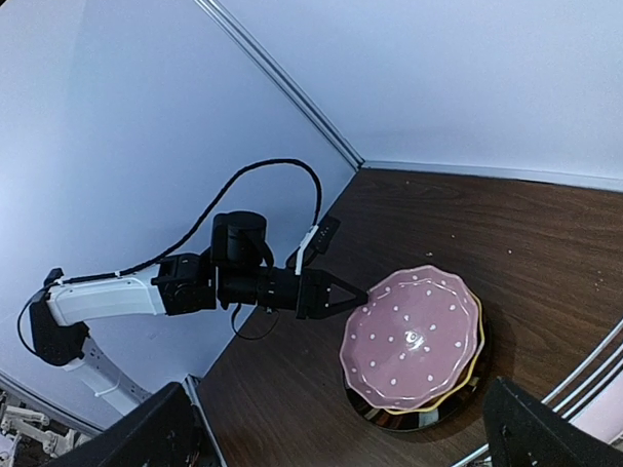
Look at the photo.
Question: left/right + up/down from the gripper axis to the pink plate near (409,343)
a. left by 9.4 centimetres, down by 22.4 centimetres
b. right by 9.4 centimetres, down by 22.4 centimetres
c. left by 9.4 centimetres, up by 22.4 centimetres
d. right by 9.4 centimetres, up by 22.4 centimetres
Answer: b

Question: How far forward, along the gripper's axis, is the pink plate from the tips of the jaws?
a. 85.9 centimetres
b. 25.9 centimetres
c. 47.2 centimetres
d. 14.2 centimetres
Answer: b

